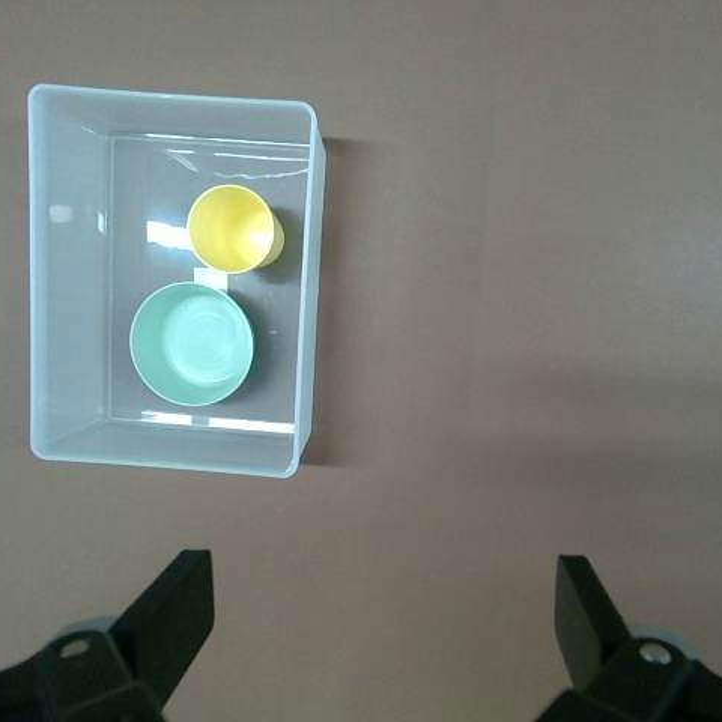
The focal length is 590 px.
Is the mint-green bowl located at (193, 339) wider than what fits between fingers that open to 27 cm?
no
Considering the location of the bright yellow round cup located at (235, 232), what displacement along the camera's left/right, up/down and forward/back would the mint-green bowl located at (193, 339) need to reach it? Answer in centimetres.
right by 5.0, up by 10.6, back by 2.1
